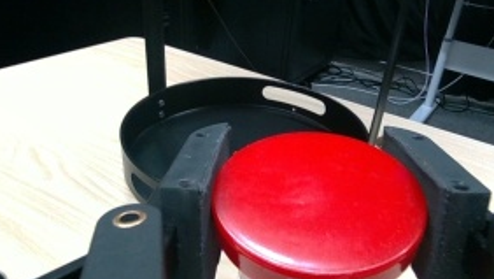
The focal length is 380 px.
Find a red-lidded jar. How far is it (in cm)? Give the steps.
Position in the image: (319, 204)
Opposite edges: (220, 234), (419, 241)
Apparent span = √((419 - 220)² + (241 - 234)²) = 199 px
Real span ≈ 3.6 cm
Distance from the camera = focal length × real span / apparent span = 380 × 3.6 / 199 = 6.9 cm
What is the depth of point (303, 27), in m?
1.83
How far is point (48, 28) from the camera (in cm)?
133.1
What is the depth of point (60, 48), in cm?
140.2
